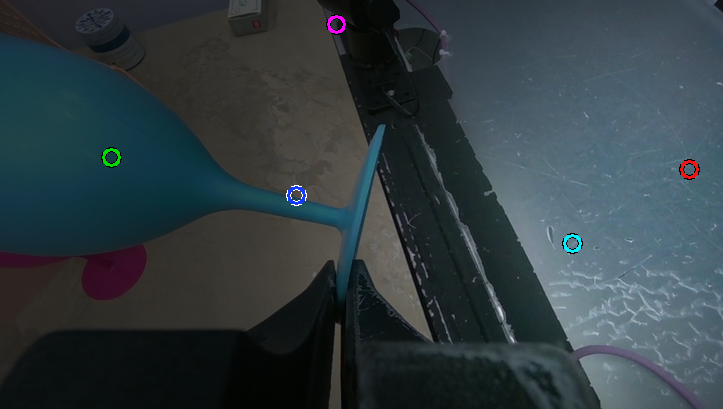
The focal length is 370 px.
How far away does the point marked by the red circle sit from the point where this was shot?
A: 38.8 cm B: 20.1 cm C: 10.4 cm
A
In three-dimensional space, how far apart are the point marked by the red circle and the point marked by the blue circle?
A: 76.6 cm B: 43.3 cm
B
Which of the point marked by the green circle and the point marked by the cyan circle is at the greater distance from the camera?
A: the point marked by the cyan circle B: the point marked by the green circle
A
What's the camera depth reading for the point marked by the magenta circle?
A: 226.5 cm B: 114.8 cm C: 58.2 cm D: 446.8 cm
C
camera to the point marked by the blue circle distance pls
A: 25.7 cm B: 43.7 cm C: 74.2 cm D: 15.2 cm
B
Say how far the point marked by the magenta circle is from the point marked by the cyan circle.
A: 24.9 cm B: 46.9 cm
B
